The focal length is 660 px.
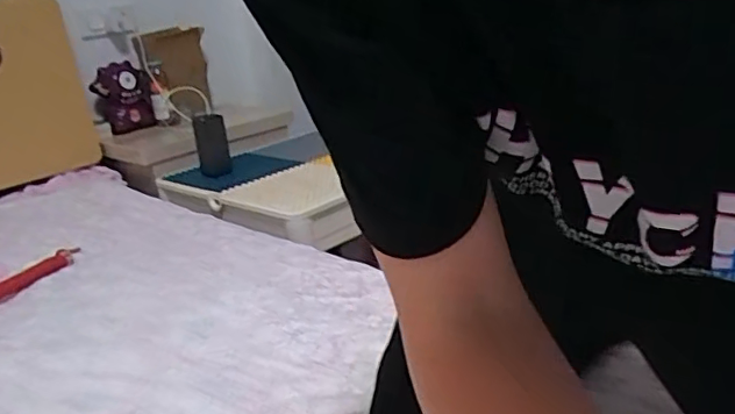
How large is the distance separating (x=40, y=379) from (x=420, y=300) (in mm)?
624

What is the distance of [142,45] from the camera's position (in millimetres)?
1790

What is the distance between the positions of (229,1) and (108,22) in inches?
13.30

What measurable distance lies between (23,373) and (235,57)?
49.56 inches

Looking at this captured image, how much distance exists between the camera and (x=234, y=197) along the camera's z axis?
136.6 cm

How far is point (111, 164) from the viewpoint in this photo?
162.7 cm

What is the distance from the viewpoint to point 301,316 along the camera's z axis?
0.839 m

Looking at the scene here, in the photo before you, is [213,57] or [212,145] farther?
[213,57]

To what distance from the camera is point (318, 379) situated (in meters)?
0.701

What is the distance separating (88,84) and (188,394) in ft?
4.162

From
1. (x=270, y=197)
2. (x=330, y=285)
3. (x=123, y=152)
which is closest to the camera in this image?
(x=330, y=285)

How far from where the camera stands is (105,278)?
1.020 m

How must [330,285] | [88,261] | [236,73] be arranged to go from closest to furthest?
[330,285] → [88,261] → [236,73]

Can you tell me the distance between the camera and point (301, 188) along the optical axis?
1.426 meters

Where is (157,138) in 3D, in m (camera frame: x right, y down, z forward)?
(-0.534, -0.173, 1.682)

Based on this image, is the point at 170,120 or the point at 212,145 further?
the point at 170,120

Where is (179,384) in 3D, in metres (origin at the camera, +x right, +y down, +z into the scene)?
(-0.202, 0.191, 0.713)

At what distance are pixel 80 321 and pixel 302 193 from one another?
61.6 cm

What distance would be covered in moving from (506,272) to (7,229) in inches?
48.57

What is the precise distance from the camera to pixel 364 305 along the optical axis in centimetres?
84.4

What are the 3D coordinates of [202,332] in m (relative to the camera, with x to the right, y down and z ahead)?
(-0.204, 0.155, 0.820)

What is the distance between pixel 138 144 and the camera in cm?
168.2
